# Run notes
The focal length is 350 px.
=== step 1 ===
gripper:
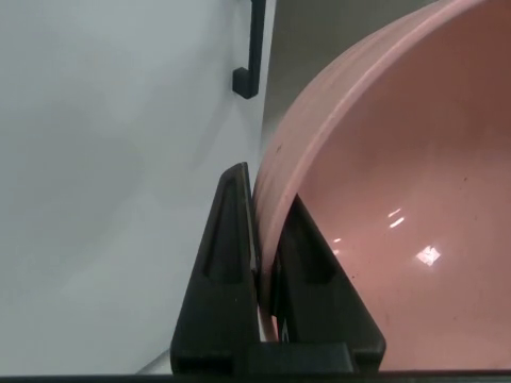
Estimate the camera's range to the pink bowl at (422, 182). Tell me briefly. I'd estimate 155 mm.
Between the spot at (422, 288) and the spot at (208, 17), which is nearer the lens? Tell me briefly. The spot at (422, 288) is nearer the lens.
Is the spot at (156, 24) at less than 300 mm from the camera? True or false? True.
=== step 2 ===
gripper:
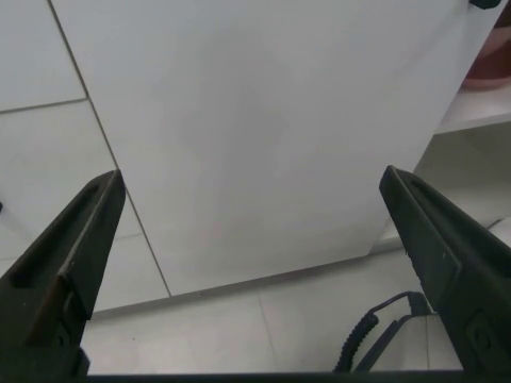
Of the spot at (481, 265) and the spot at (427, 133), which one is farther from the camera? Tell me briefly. The spot at (427, 133) sits farther back.
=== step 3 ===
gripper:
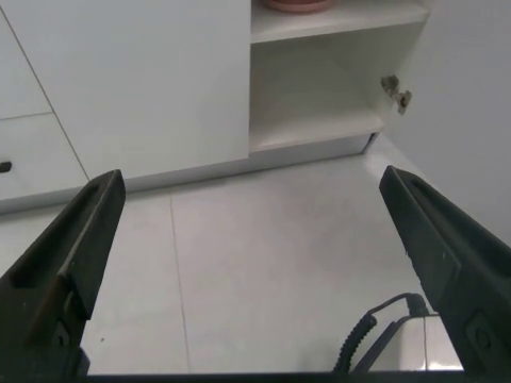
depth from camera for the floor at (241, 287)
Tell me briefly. 761 mm.
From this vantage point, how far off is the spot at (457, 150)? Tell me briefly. Looks like 755 mm.
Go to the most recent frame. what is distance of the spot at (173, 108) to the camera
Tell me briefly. Estimated at 702 mm.
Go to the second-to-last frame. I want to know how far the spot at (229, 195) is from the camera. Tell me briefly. About 445 mm from the camera.
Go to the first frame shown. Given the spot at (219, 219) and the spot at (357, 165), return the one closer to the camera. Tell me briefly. Going with the spot at (219, 219).
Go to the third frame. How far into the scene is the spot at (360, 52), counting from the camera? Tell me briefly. Looks like 957 mm.
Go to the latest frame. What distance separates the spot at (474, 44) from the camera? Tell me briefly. Roughly 658 mm from the viewpoint.
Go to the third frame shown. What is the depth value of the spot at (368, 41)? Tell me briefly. Depth: 914 mm.
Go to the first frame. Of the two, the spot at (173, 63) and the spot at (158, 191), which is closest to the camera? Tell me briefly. It looks like the spot at (173, 63) is nearer.
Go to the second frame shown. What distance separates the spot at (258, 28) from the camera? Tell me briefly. The spot at (258, 28) sits about 283 mm away.
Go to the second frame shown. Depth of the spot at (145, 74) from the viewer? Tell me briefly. I'd estimate 284 mm.
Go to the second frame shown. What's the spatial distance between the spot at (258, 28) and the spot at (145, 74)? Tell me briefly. They're about 100 mm apart.
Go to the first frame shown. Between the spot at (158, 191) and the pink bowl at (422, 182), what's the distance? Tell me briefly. That's roughly 237 mm.
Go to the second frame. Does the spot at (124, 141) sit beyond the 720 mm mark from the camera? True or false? False.
